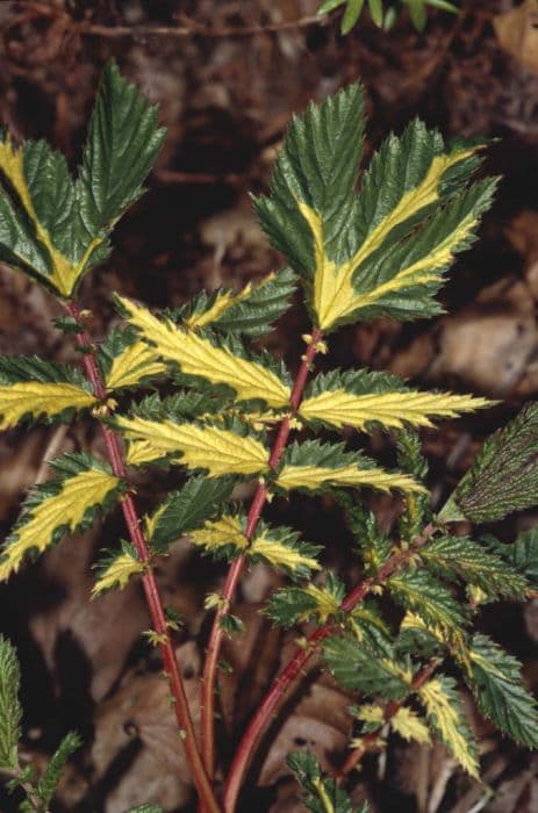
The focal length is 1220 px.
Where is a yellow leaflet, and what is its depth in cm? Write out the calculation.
Position in the image: (385, 408)
Endpoints: (299, 410), (489, 403)
Span in pixels = √((489 − 299)² + (410 − 403)²) = 190 px
Actual span ≈ 5.5 cm
Depth = focal length × actual span ÷ span in pixels = 1220 × 5.5 ÷ 190 = 35.3 cm
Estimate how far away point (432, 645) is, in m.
0.369
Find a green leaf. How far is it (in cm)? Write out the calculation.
Position in the image: (315, 177)
Endpoints: (287, 258), (350, 86)
Span in pixels = √((350 − 287)² + (258 − 86)²) = 183 px
Actual span ≈ 5.2 cm
Depth = focal length × actual span ÷ span in pixels = 1220 × 5.2 ÷ 183 = 34.7 cm
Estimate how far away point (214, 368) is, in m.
0.343
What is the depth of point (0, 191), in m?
0.354
